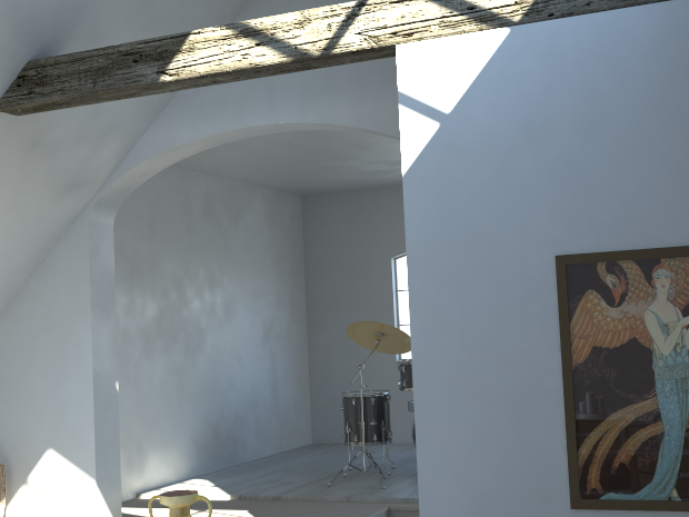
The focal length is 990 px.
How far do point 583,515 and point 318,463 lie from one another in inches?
240

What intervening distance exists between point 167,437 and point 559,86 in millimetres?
6017

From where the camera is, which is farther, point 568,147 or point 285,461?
point 285,461

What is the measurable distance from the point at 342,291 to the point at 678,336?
7.82 meters

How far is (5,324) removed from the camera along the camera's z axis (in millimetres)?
6951

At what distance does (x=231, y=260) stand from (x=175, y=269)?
1036 millimetres

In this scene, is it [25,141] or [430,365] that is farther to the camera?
[25,141]

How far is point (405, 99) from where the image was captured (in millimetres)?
4412

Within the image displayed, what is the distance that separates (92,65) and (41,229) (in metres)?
1.74

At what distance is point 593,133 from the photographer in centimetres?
405

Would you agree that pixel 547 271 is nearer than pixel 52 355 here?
Yes

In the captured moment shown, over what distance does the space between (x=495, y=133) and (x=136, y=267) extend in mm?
5258

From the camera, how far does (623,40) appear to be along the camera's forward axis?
13.2 feet

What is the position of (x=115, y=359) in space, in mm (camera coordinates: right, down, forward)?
(-1566, 692, 6844)

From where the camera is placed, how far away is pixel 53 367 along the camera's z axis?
22.2 feet

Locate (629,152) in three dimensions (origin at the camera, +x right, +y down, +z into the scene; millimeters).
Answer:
(1168, -433, 3982)

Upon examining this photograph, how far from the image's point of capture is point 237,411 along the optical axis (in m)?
10.2

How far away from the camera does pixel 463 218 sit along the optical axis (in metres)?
4.27

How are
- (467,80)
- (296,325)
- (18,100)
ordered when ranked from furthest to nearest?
(296,325) → (18,100) → (467,80)

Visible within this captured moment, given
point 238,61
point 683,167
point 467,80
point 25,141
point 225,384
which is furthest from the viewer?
point 225,384

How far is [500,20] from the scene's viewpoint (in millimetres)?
4254

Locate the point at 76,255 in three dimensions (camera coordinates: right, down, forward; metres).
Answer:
(-1.80, -0.02, 6.73)

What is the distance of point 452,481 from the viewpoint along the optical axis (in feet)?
13.9
